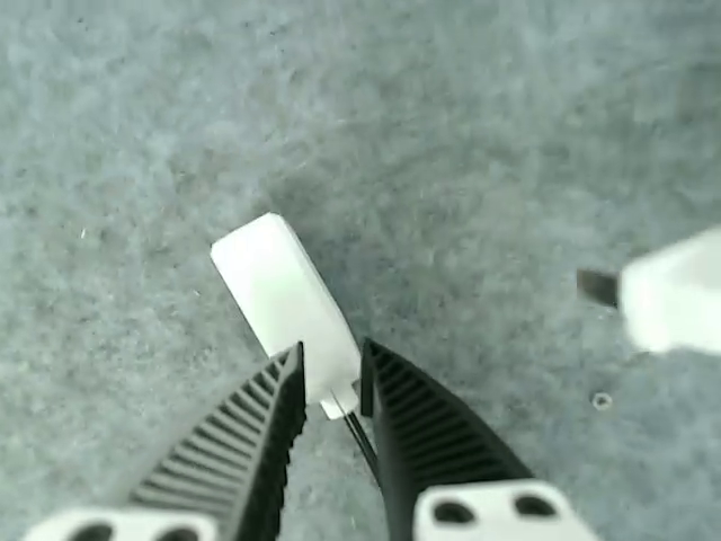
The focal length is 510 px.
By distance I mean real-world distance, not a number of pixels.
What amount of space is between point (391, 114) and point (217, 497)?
119mm

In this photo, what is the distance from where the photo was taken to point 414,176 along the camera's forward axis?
0.507 ft

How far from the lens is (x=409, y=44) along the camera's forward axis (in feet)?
0.526

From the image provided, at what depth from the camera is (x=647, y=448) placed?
14.6 centimetres

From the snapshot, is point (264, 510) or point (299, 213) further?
point (299, 213)

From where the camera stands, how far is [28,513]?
0.141 metres

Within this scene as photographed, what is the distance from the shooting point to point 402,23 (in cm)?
16.1

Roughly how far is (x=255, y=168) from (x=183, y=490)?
100mm

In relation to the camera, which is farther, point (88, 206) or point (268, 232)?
point (88, 206)

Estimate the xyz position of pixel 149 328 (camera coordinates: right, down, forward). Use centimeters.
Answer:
(-5.8, 1.8, 14.8)

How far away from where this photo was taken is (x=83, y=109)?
0.510 ft

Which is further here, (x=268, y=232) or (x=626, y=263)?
(x=626, y=263)

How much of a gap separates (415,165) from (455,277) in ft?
0.118

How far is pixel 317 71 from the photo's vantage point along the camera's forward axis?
0.159 metres

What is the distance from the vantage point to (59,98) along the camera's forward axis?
0.156 meters

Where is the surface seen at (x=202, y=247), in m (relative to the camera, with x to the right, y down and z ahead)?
(-0.043, -0.005, 0.151)

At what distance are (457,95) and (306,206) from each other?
2.28 inches

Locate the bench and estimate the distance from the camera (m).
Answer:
(473, 124), 0.157 m

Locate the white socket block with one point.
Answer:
[279, 293]
